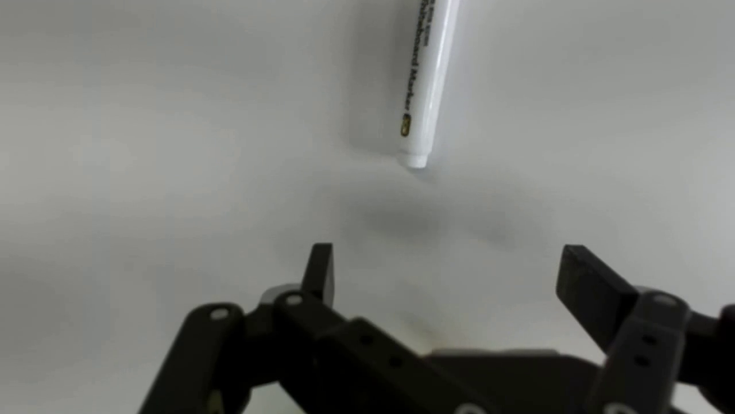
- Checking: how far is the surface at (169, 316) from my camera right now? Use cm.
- The surface at (169, 316) sits about 25.6 centimeters away.
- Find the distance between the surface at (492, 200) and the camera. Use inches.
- It's about 7.4 inches away.
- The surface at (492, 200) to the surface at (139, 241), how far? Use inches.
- About 7.7 inches, straight-line.
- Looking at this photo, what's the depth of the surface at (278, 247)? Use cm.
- Somewhere near 22.2 centimeters.
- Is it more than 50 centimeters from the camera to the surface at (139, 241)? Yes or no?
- no
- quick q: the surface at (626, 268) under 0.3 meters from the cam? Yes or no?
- yes
